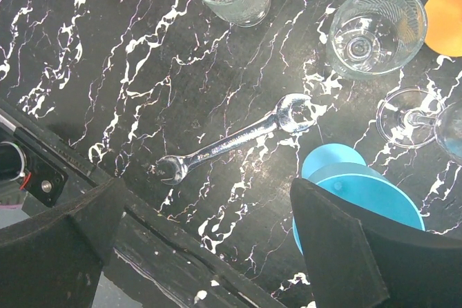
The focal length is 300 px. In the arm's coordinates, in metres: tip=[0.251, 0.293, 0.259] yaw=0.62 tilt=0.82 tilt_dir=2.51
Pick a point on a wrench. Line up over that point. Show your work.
Wrench: pixel (278, 119)
Spot straight below the gripper: (268, 140)
Gap right in the image ~ 0.013 m
Gap up in the image ~ 0.027 m
Image right, in the arm's axes = (cos(yaw), sin(yaw)) = (cos(0.62), sin(0.62)) = (0.814, 0.581)
Image up, in the arm's axes = (-sin(yaw), cos(yaw)) = (-0.581, 0.814)
Move = gap right * image right + gap up * image up = 0.013 * (0.814, 0.581) + 0.027 * (-0.581, 0.814) = (-0.005, 0.030) m
Target = tip + move = (0.251, 0.293) + (-0.005, 0.030) = (0.246, 0.323) m
Distance to move = sqrt((-0.005)**2 + 0.030**2) = 0.030 m
Lined up before moving (within 0.02 m)? 0.030 >= 0.02, so no
